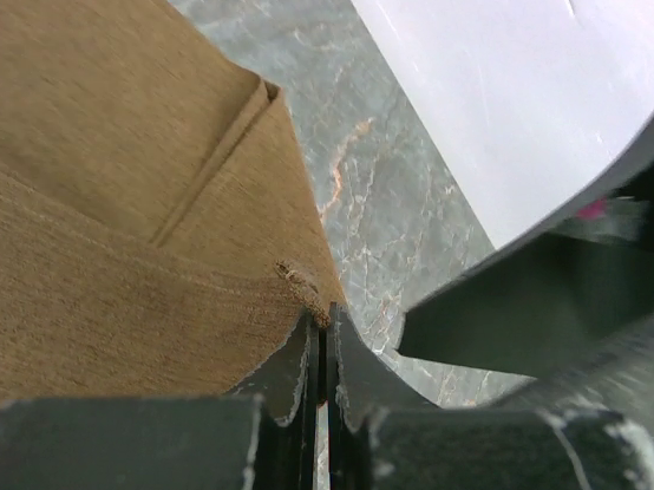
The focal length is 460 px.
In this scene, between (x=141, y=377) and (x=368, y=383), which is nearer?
(x=368, y=383)

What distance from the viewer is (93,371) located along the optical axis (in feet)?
0.670

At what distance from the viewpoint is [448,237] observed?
18.21 inches

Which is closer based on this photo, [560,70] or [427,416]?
[427,416]

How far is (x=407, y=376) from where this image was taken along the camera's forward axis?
353 mm

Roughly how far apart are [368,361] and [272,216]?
21.1cm

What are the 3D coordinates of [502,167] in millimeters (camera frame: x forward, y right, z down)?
(509, 193, -86)

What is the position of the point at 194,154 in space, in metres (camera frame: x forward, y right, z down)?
(0.298, -0.085, -0.058)

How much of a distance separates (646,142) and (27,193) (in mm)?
238

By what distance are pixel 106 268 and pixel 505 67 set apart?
0.426 m

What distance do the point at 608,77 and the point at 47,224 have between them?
46.7 centimetres

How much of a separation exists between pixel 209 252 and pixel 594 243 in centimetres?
20.9

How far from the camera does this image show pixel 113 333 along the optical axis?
214 millimetres

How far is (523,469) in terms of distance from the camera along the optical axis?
3.1 centimetres

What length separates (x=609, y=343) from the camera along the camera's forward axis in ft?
0.224

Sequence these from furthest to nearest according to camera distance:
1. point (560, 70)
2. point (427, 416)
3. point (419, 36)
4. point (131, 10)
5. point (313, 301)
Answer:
point (419, 36) > point (560, 70) > point (131, 10) > point (313, 301) > point (427, 416)

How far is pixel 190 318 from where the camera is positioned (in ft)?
0.774

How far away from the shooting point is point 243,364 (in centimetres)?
24.0

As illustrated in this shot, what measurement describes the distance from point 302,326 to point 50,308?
0.460 ft

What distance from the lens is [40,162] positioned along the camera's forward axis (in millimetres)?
234

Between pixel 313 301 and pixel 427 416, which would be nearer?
pixel 427 416

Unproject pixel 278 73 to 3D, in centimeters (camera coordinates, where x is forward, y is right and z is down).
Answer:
(38.3, -4.0, -14.0)

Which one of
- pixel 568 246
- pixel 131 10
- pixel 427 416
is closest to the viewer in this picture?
pixel 427 416
